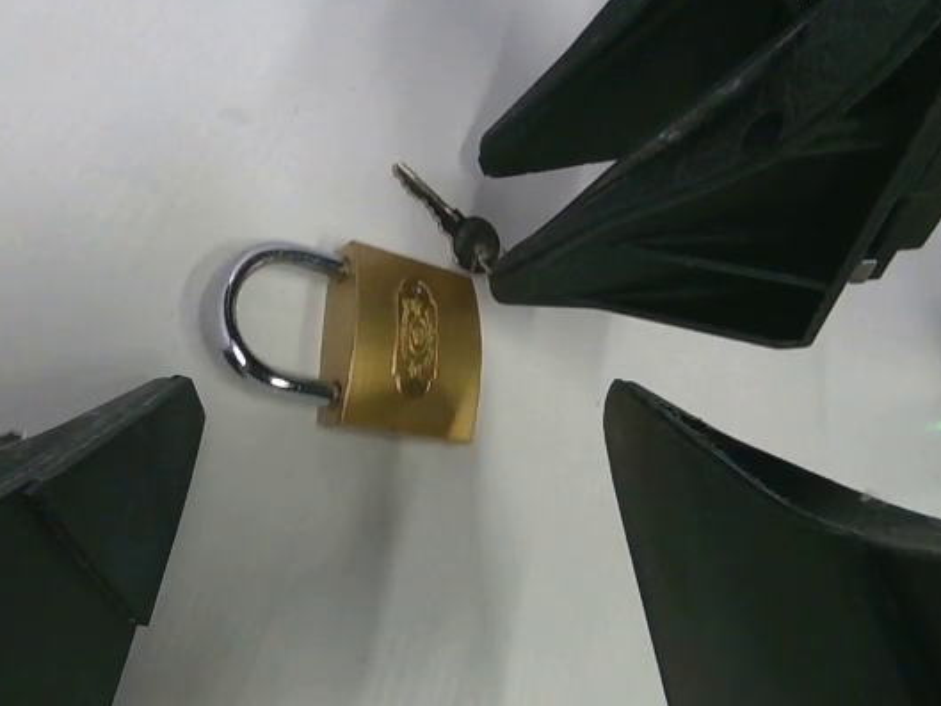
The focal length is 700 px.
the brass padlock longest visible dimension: 0.07 m
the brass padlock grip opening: 0.05 m
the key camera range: 0.21 m
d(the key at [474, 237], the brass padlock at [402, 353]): 0.06 m
